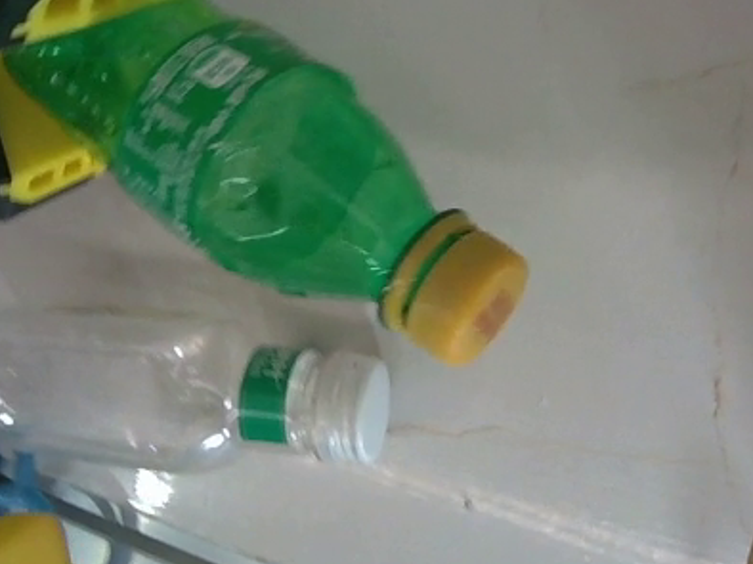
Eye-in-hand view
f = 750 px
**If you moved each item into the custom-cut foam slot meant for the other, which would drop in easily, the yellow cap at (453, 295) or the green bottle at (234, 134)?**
The yellow cap

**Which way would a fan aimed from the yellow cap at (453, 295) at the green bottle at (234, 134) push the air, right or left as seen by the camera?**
Left

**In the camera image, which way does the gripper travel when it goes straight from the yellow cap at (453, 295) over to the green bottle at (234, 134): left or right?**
Left

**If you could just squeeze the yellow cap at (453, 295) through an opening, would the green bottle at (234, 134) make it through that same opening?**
No

